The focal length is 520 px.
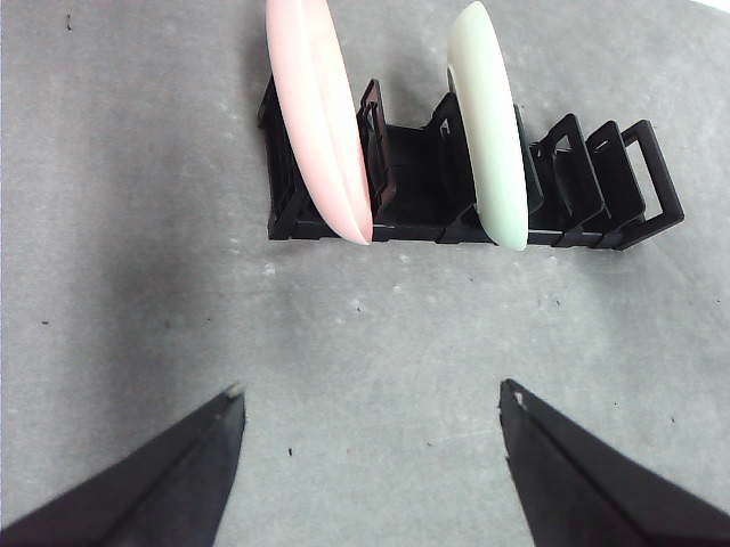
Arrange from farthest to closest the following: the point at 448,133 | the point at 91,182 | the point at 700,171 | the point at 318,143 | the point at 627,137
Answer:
the point at 700,171 > the point at 627,137 > the point at 448,133 > the point at 91,182 > the point at 318,143

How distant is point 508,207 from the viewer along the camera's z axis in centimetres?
36.0

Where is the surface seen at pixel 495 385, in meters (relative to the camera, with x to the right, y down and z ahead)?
(0.106, 0.097, 0.450)

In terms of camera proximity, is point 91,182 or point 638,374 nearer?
point 91,182

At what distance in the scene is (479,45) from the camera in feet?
1.133

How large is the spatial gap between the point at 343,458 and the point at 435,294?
16.2cm

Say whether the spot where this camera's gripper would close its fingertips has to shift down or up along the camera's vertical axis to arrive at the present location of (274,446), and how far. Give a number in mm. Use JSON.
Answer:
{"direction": "down", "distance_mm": 90}

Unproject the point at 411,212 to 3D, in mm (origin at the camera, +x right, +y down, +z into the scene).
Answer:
(33, -55, 461)

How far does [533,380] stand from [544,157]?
23.8 centimetres

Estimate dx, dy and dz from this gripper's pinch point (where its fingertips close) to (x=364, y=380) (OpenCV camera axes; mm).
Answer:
(-8, 53, 282)

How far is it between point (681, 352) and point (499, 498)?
11.35 inches

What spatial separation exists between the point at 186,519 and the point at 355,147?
362 mm

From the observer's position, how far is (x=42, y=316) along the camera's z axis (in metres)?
0.334

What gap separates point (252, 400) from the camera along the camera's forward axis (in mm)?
366

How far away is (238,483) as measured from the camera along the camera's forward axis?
0.344 metres

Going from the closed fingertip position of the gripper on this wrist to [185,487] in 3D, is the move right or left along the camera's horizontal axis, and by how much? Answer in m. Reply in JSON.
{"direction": "left", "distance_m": 0.034}

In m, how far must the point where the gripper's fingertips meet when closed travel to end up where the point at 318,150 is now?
0.196

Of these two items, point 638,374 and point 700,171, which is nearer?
point 638,374

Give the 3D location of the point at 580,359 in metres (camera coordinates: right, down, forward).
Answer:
(0.197, 0.082, 0.498)

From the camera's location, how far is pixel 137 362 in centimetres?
34.6

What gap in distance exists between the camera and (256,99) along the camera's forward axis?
1.508ft

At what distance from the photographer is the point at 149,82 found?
1.391ft

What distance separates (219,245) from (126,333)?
92mm

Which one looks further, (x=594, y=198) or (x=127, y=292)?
(x=594, y=198)

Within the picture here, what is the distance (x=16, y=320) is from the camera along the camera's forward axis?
32.7cm

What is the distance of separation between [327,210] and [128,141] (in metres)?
0.189

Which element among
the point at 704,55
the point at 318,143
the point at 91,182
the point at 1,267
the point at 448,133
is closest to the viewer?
the point at 318,143
